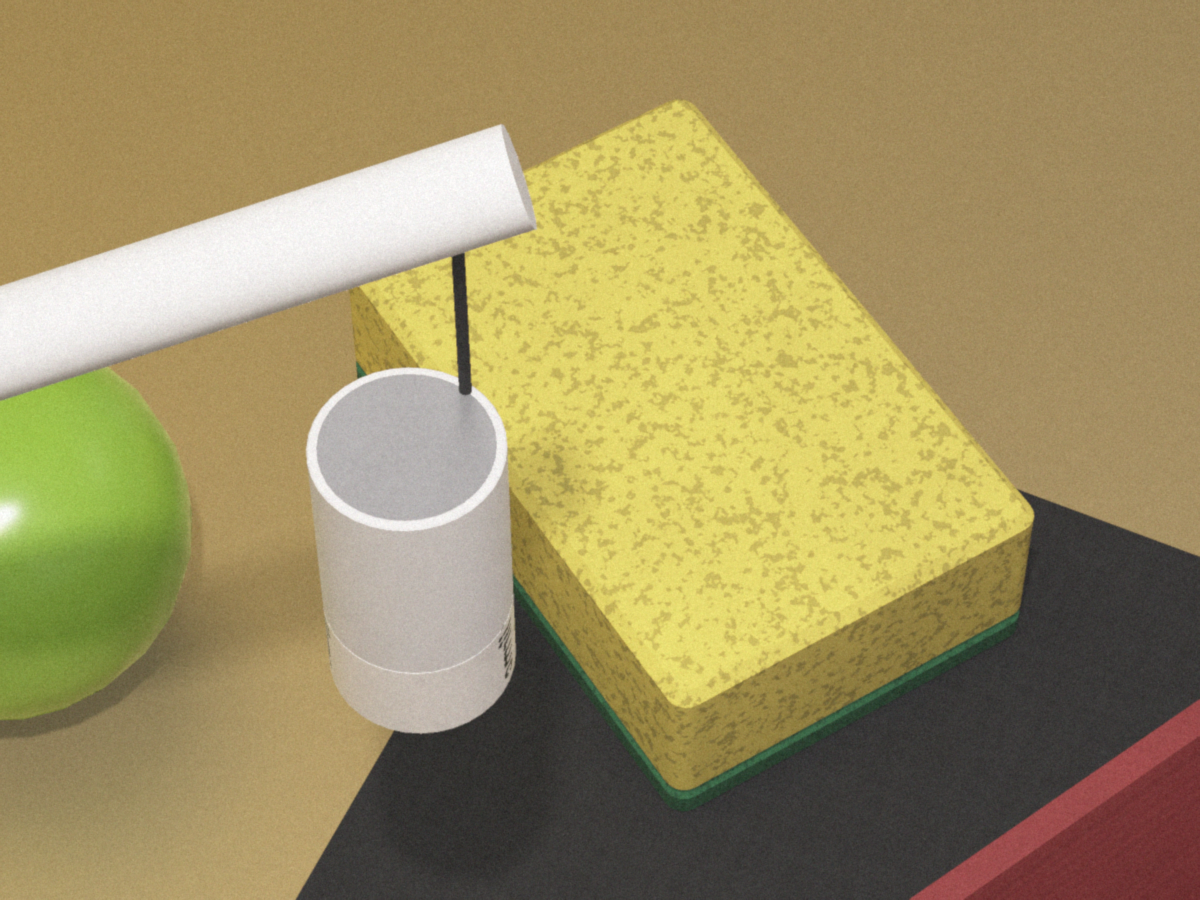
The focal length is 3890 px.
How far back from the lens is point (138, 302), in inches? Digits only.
18.6
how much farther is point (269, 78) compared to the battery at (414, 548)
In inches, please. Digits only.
10.2
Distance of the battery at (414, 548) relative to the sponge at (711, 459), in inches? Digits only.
6.5
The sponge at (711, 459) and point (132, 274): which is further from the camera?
sponge at (711, 459)
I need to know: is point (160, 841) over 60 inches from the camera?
no
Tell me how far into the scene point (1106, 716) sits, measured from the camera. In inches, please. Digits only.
26.4
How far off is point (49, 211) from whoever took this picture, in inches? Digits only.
29.1
